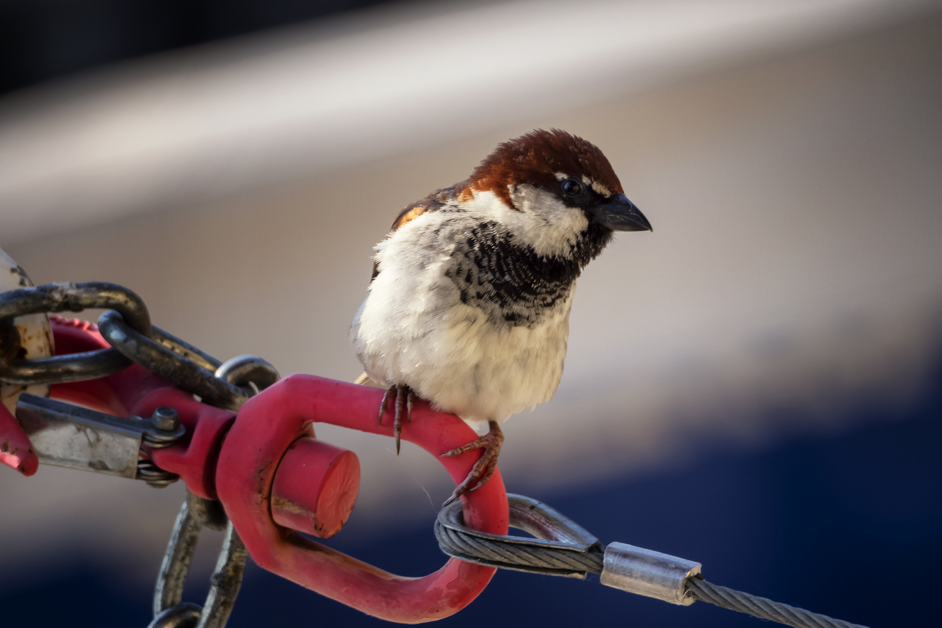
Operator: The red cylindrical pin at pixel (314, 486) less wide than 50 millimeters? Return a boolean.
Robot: True
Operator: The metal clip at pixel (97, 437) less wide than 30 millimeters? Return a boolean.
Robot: True
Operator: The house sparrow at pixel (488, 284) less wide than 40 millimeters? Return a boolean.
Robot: False
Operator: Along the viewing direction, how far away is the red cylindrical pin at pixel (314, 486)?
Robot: ~27.3 centimeters.
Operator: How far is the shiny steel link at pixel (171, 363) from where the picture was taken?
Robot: ~28.0 centimeters.
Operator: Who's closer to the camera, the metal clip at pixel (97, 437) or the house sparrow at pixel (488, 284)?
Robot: The metal clip.
